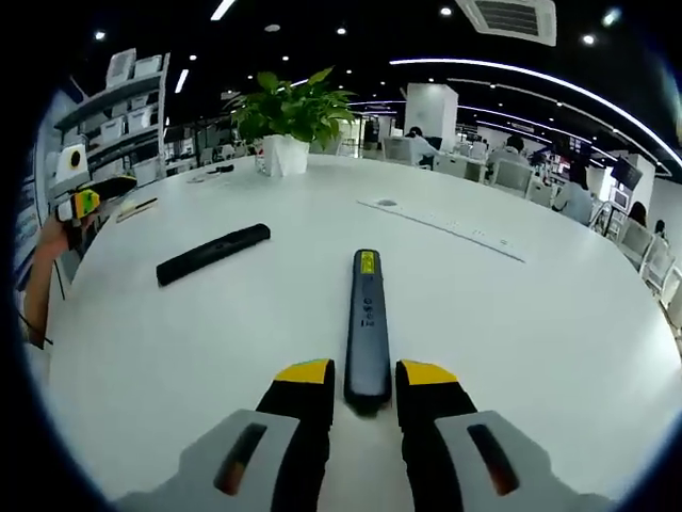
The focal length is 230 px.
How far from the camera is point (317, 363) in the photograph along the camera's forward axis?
0.325 ft

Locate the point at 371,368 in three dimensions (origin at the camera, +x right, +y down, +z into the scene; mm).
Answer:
(6, 57, 112)

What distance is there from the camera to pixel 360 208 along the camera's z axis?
37.2 cm

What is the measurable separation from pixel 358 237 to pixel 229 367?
0.203 meters

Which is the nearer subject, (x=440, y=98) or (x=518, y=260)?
(x=518, y=260)

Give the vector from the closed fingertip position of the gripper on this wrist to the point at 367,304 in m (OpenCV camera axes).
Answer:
(-0.006, -0.026, 0.026)

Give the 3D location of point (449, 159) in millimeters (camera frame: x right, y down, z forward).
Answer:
(1251, -1442, 2750)

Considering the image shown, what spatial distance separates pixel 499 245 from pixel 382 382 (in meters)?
0.267

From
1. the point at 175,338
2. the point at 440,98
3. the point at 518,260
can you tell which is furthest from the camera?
the point at 440,98

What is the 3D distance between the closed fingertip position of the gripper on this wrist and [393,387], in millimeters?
24

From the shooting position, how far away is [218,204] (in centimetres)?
39.7

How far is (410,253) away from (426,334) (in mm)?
116

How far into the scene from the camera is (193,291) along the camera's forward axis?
0.168m

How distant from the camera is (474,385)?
10.8cm

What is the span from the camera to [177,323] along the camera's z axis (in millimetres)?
133

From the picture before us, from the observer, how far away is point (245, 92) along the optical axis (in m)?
3.837

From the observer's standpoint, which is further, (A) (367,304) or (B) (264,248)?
(B) (264,248)

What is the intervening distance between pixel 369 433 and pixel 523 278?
0.229 m

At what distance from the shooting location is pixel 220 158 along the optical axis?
4.796m

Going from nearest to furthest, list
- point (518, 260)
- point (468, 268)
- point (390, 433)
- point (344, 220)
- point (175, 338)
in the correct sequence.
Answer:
point (390, 433) → point (175, 338) → point (468, 268) → point (518, 260) → point (344, 220)

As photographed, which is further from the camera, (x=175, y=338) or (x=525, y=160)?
(x=525, y=160)

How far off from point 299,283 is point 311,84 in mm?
597

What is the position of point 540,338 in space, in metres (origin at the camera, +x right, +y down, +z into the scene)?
(0.149, 0.063, 0.133)

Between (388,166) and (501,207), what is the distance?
1.697 feet

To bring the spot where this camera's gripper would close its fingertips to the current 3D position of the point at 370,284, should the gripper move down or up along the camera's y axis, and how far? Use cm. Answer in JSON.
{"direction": "up", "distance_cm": 3.8}

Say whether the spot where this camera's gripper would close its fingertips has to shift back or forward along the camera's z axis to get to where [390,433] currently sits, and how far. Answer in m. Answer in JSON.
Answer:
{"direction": "back", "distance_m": 0.040}

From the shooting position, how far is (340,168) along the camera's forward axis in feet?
2.496
